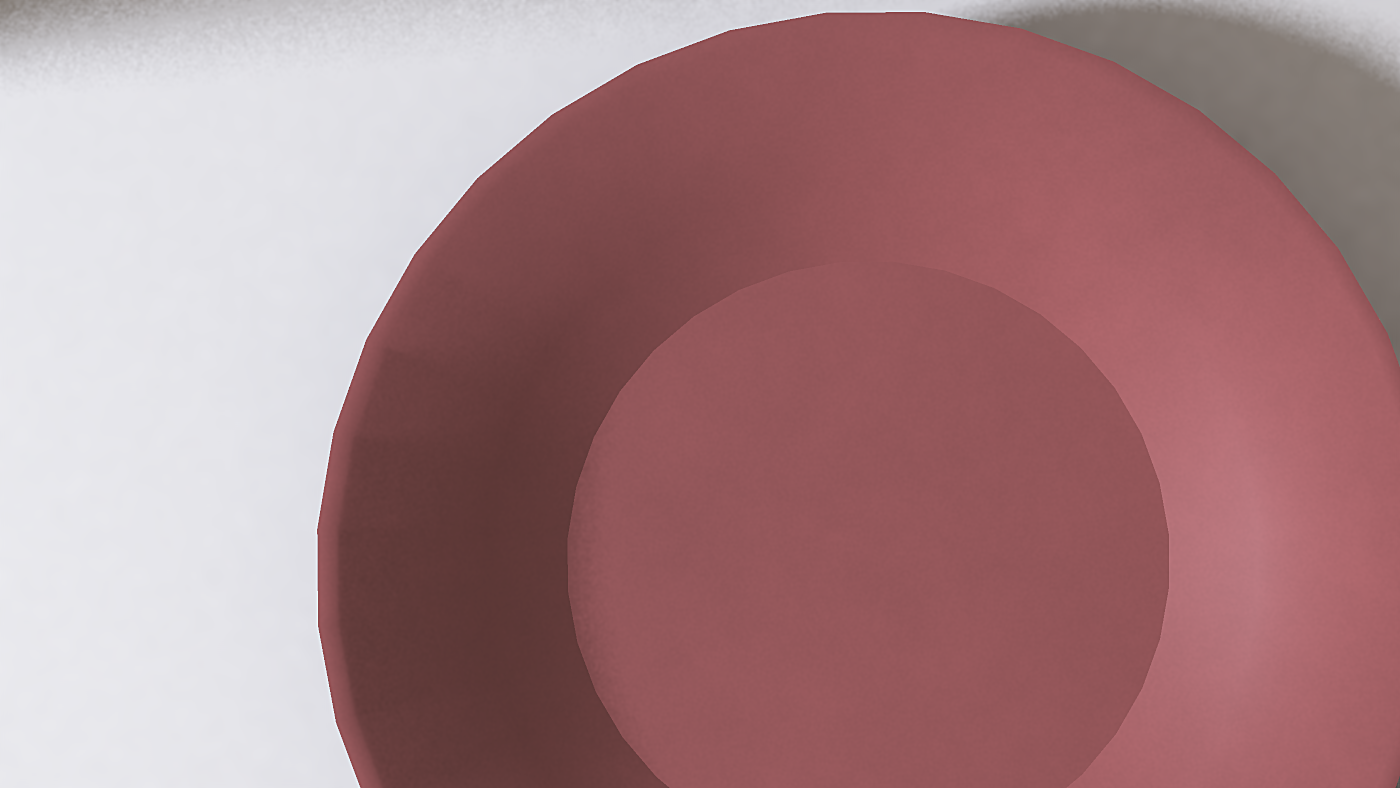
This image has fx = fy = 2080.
**Give me the range from the camera to the point at 447,231. Give it in cm.**
Approximately 33.7 cm

**How far off is the point at 844,786 from whoever took this picture? Give it in cm.**
Approximately 35.7 cm

**Could you estimate how far the point at 90,159 is from the camera? Give it in cm.**
Approximately 36.0 cm

**Compute the norm of the vector from the point at 1212,95 to the point at 542,348. Give it in cm.**
Approximately 12.4 cm

**need distance the point at 631,387 to the point at 447,231
Give it in cm.**
Approximately 4.3 cm

**Let me know the depth of the point at 524,398. Give it in cm.**
Approximately 35.1 cm

**The point at 1212,95: more than 20 cm from the lens or not?**
Yes

**distance from camera to the point at 542,348? Give it in cm.**
Approximately 35.0 cm

